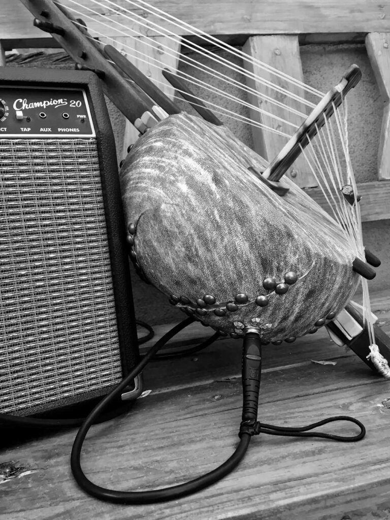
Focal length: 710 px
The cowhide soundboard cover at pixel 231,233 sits 0.67 m from the camera.
